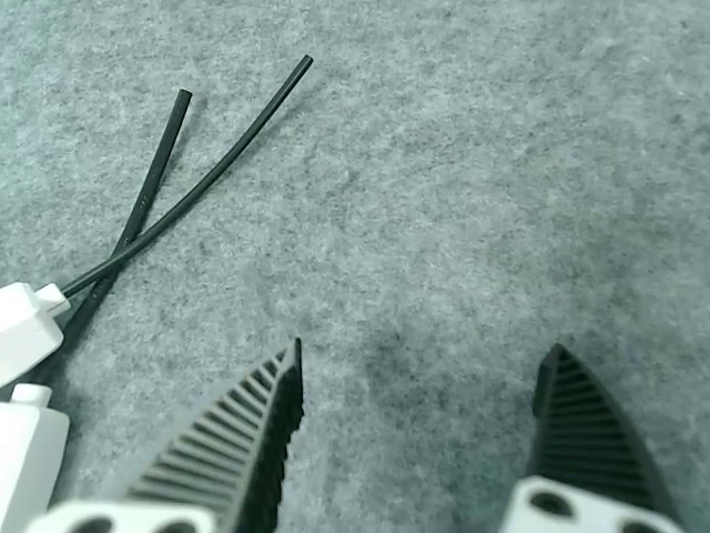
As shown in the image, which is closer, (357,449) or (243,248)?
(357,449)

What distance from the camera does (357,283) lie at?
0.16 metres

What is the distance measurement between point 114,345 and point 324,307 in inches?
2.71

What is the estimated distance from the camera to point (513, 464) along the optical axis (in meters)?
0.13

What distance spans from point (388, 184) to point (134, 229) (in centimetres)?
8.7

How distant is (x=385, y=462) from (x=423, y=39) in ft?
0.47

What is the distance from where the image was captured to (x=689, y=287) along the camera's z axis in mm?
142

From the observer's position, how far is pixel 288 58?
7.37 inches

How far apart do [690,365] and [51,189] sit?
0.706 ft

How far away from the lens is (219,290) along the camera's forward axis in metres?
0.16

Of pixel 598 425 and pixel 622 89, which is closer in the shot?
pixel 598 425

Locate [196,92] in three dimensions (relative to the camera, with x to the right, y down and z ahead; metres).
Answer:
(-0.058, -0.066, 0.189)

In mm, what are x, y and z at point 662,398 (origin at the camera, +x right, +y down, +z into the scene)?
(83, 35, 134)

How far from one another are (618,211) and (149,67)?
6.96 inches

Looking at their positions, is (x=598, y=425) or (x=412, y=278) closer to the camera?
(x=598, y=425)

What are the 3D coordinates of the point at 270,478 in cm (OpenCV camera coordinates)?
(-1.5, 3.9, 9.3)

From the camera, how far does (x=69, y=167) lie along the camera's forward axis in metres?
0.19

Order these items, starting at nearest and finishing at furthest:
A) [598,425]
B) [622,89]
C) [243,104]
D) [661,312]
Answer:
[598,425], [661,312], [622,89], [243,104]

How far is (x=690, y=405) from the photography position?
0.13 m

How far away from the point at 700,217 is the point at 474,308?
0.233 ft

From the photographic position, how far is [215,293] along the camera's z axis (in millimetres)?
161

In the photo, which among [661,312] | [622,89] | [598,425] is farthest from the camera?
[622,89]

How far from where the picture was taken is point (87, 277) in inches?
6.34
